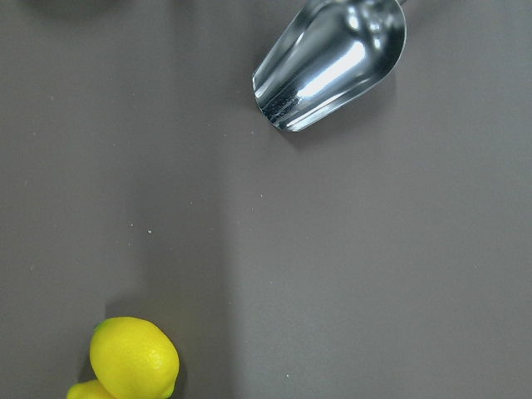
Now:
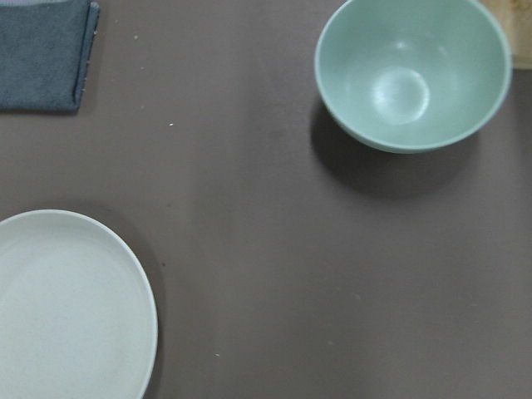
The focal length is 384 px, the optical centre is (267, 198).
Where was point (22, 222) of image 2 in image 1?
out of view
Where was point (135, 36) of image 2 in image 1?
out of view
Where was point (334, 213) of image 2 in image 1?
[32, 34]
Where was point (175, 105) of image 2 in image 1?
out of view
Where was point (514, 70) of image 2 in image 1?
out of view
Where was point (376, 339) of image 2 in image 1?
[66, 126]
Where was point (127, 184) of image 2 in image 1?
out of view
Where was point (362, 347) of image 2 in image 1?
[57, 133]
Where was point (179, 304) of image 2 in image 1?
out of view
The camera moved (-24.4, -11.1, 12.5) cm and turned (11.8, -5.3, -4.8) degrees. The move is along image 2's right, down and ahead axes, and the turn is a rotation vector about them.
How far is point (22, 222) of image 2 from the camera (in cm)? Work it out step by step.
Match in image 1: out of view, so can't triangulate
Depth by eye ≈ 32.4 cm
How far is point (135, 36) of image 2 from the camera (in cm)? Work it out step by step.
Match in image 1: out of view, so can't triangulate
Depth by eye ≈ 37.4 cm
